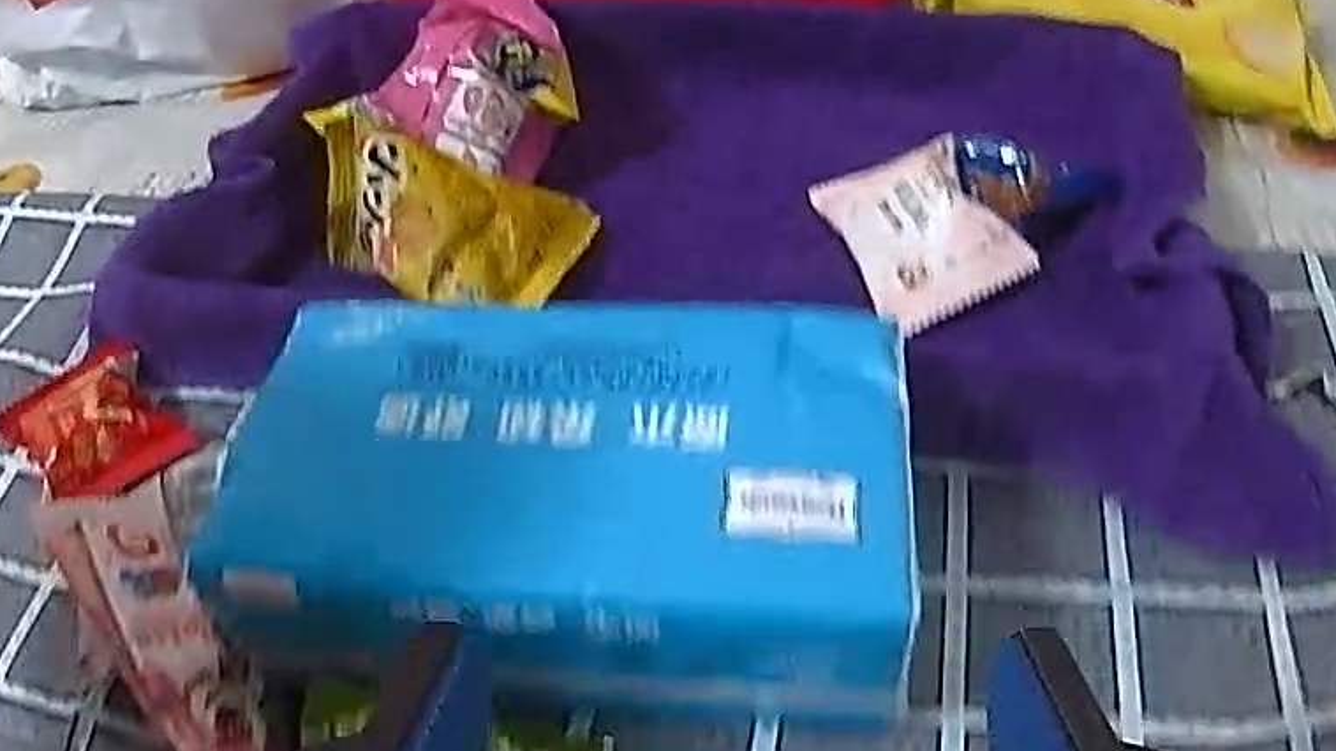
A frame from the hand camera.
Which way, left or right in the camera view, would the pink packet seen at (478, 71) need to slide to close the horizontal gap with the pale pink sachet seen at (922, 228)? right
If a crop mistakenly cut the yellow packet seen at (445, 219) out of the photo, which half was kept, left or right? right
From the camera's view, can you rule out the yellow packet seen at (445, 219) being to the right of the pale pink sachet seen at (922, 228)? yes
